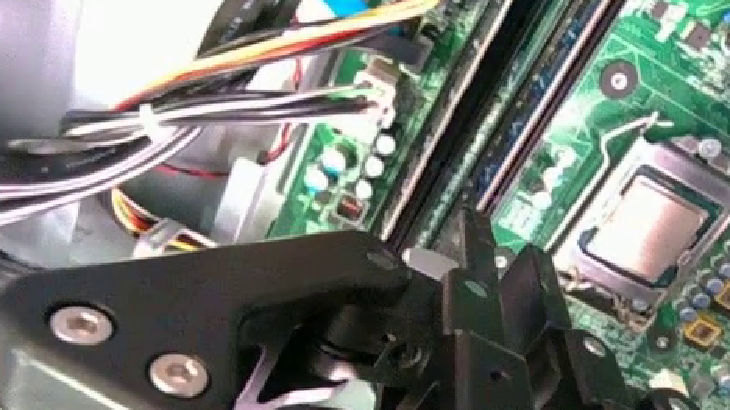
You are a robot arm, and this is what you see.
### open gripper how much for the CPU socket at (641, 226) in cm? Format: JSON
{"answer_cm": 5.8}

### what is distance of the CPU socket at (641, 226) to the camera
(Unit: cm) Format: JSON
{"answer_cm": 21.7}

